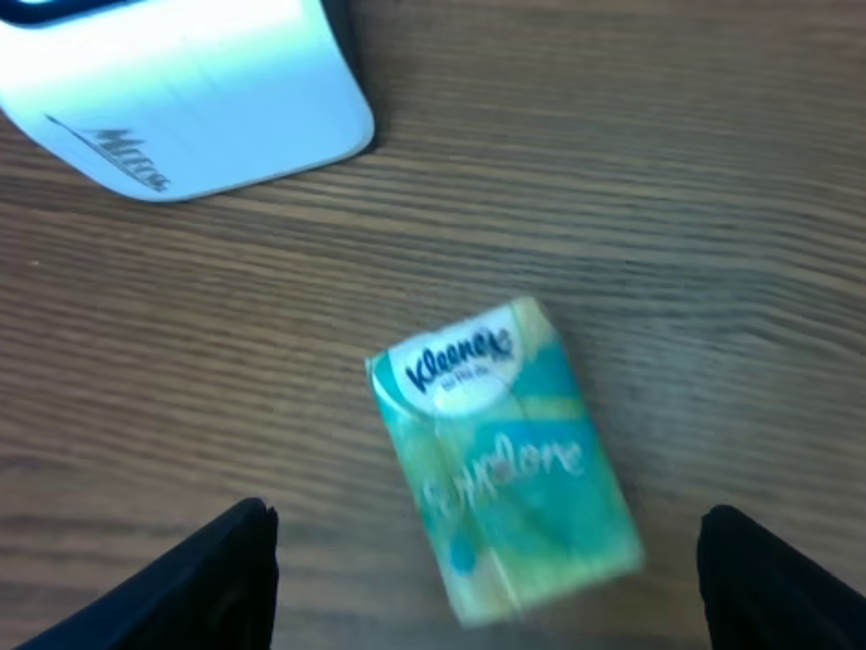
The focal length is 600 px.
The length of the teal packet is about 7.3 centimetres.
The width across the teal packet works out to 5.1 centimetres.
